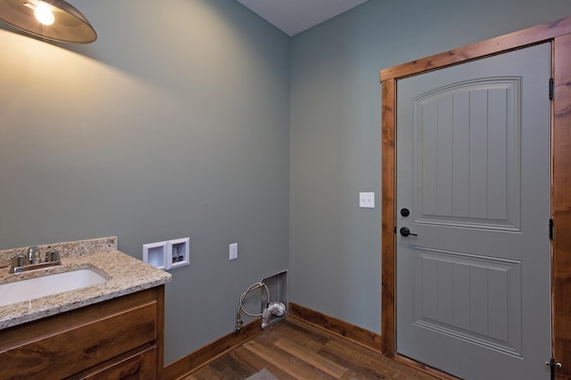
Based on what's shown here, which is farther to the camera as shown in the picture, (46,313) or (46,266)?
(46,266)

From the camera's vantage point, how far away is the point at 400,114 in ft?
6.48

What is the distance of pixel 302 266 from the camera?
259cm

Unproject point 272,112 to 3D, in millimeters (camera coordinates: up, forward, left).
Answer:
(706, 2473, 116)

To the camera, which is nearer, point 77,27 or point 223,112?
point 77,27

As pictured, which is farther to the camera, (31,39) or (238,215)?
(238,215)

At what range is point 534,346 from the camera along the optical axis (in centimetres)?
153

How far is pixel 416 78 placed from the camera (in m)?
1.90

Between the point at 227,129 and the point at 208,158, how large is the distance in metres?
0.29

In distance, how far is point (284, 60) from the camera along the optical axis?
2.59 metres

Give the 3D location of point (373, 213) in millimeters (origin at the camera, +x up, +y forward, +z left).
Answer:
(-180, 2129, -694)

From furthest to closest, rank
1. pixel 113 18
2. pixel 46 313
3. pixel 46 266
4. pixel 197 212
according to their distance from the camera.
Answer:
pixel 197 212
pixel 113 18
pixel 46 266
pixel 46 313

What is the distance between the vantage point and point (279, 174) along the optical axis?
2559mm

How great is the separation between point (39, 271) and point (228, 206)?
1156 millimetres

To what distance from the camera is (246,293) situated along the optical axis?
2.28 m

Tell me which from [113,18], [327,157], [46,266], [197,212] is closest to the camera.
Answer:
[46,266]

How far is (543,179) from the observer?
1.49 meters

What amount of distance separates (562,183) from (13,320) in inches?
92.5

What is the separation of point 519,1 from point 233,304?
8.96ft

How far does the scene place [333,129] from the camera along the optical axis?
2.36 metres

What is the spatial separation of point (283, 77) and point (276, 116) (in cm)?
40

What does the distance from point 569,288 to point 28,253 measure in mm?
2623

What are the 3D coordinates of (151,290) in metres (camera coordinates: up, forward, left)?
(-0.39, 1.05, 0.51)
